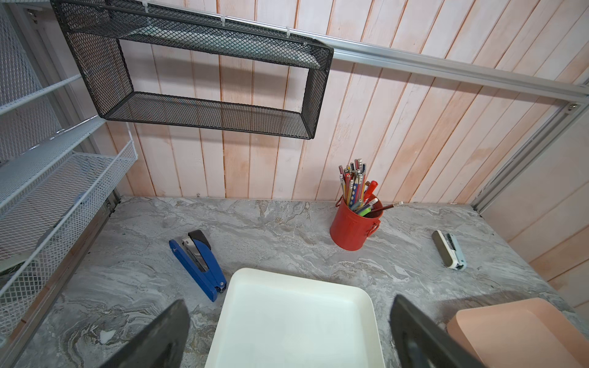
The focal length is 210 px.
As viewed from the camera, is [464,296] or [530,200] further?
[530,200]

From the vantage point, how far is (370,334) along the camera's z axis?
0.358 m

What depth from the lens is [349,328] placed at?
377 millimetres

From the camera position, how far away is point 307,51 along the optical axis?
11.44 inches

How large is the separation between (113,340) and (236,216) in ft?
0.969

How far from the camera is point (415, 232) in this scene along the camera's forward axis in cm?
58.7

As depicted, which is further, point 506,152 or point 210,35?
point 506,152

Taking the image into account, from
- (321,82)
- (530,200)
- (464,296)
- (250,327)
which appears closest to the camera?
(321,82)

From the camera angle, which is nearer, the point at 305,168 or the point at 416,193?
the point at 305,168

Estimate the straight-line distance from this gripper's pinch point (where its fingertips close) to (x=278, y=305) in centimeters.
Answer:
33.1

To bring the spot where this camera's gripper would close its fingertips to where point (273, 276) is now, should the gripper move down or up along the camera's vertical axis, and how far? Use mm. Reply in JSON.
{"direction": "down", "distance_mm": 112}

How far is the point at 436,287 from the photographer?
46.9 centimetres

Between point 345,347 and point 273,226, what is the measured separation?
0.275 metres

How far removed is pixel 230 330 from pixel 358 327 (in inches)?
9.03

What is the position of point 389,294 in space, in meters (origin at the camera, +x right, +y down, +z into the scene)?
(0.214, 0.213, 0.440)

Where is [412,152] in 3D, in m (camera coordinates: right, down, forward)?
(0.357, -0.096, 0.596)

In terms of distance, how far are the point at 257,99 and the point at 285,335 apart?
43.9cm

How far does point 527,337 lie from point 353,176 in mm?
465

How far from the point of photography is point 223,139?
50.3cm

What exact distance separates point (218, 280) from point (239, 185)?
259 millimetres

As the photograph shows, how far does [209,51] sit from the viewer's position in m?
0.273

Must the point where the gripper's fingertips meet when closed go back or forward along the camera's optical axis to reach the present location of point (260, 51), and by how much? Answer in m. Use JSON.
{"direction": "forward", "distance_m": 0.188}

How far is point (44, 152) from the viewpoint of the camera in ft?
0.942

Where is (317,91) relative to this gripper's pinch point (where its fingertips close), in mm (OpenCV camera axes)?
(45, -197, 239)

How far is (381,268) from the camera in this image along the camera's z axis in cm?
48.3

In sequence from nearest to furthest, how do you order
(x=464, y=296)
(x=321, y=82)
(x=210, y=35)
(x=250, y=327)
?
(x=210, y=35)
(x=321, y=82)
(x=250, y=327)
(x=464, y=296)

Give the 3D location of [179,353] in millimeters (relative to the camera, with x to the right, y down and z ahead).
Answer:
(-46, 64, 86)
